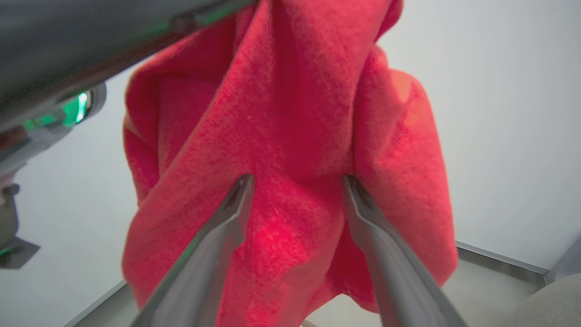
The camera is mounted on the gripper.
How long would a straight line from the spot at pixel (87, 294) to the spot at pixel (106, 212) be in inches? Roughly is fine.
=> Around 8 inches, point to point.
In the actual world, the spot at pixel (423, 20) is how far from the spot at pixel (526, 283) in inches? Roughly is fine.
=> It's about 28 inches.
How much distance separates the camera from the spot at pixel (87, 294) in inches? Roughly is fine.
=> Approximately 18 inches.
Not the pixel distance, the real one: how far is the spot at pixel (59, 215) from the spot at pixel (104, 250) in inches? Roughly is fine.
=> I get 5 inches.
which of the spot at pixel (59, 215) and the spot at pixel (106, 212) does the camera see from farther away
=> the spot at pixel (106, 212)
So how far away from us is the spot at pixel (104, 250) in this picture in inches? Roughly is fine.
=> 19 inches.
